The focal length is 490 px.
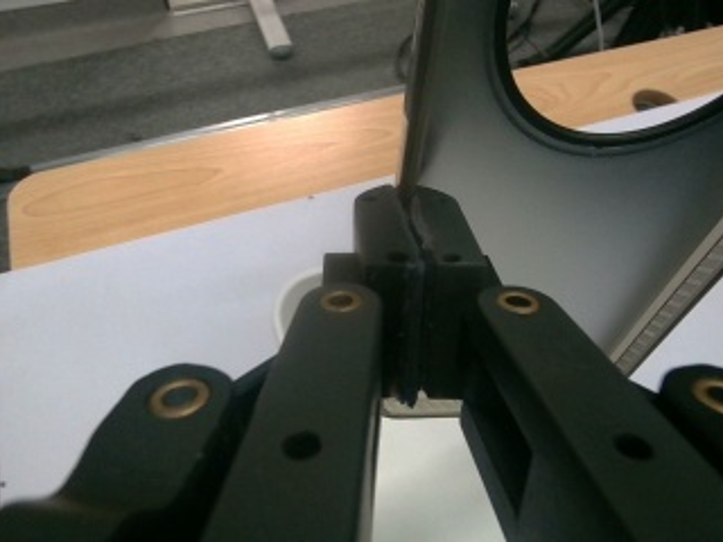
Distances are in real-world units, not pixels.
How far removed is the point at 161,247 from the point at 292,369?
0.918 ft

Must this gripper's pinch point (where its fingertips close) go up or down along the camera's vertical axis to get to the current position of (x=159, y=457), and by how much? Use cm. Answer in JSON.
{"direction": "down", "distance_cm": 2.5}

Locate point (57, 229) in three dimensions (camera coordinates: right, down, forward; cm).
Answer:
(-21.2, -2.9, 34.3)

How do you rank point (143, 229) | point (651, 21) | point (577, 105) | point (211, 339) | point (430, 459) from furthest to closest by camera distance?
point (651, 21)
point (577, 105)
point (143, 229)
point (211, 339)
point (430, 459)

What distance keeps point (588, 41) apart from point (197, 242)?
148.6 cm

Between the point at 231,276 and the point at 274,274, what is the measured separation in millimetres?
27

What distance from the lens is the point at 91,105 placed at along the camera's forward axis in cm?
126.0

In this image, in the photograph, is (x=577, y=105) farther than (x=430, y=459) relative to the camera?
Yes

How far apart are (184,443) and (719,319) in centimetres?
36.7

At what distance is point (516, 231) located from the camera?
145 millimetres

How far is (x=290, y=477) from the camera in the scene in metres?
0.051

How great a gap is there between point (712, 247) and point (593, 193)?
41 millimetres

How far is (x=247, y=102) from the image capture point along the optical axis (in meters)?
1.311

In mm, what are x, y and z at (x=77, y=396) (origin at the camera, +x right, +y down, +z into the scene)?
(-154, 68, 266)

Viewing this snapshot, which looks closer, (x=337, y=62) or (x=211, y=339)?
(x=211, y=339)

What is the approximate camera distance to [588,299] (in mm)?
168

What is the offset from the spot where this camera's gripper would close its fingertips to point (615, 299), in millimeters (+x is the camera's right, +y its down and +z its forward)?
(81, 14, 59)

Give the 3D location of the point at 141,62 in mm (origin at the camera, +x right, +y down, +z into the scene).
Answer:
(-609, -578, 1356)

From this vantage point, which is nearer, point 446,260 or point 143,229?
point 446,260

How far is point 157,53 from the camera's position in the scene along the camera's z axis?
4.537 ft

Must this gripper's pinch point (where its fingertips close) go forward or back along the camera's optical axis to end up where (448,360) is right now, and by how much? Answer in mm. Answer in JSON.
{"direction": "back", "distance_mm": 18}

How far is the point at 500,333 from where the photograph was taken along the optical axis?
7.2 cm

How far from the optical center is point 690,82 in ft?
1.564

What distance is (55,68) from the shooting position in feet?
4.327

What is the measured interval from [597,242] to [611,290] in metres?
0.024

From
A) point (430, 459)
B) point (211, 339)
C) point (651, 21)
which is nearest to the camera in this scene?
point (430, 459)

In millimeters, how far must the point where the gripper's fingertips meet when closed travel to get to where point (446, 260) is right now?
21
